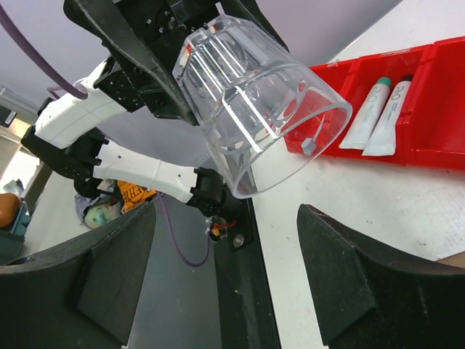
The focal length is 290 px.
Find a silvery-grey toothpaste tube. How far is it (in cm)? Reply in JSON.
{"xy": [356, 139], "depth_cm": 47.8}
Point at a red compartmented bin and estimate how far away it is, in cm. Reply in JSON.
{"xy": [430, 126], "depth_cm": 42.3}
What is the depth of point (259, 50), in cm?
15.5
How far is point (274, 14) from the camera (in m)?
0.66
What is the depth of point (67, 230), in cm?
263.3
